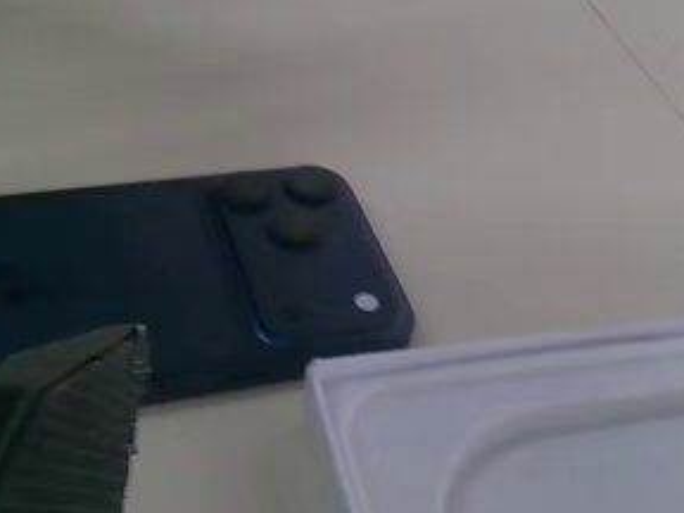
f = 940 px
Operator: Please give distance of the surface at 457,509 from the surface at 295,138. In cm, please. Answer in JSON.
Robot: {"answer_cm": 14.4}
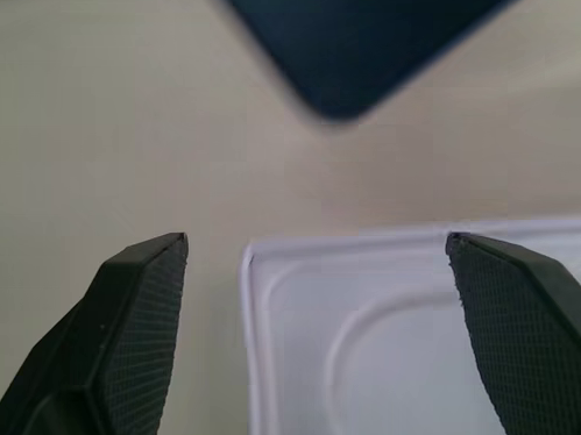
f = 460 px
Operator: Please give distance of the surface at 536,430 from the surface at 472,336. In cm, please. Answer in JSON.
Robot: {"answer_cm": 2.1}
